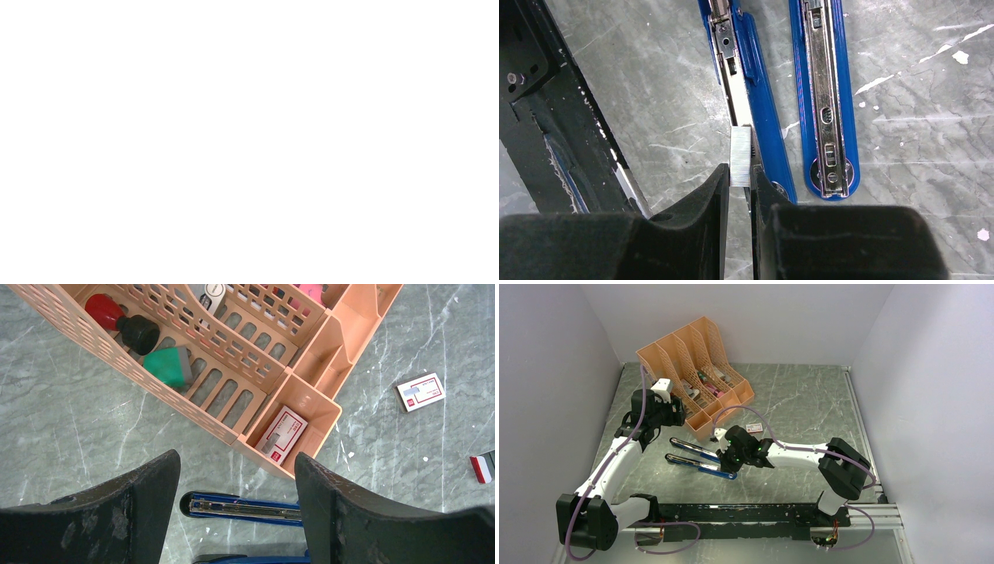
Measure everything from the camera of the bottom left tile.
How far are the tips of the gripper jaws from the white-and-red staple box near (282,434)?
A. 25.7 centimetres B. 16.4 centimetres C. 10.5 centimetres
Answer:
B
